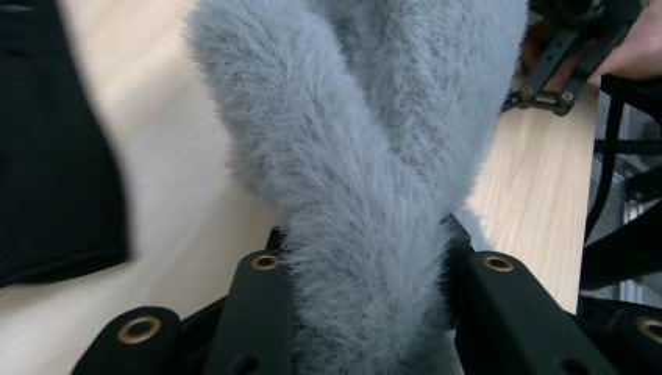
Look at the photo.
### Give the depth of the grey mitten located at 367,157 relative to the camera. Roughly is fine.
The camera is 8 cm from the grey mitten located at 367,157.

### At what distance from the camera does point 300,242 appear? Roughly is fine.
The camera is 8 cm from point 300,242.

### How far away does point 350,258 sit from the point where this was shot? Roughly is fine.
Estimated at 7 cm.

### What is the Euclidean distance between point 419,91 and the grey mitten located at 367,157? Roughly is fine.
Approximately 2 cm.

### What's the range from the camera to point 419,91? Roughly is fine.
Looks like 8 cm.

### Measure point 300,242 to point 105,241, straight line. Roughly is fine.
Close to 11 cm.

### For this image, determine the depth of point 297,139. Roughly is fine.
Roughly 8 cm from the viewpoint.

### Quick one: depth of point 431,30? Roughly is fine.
8 cm from the camera.

